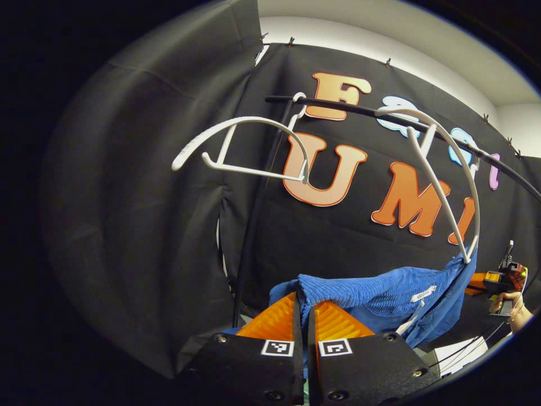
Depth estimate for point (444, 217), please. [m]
I'd estimate 0.542 meters.
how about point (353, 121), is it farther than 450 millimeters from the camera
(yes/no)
Yes.
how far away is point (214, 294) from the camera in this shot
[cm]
Roughly 86.7 centimeters from the viewpoint.
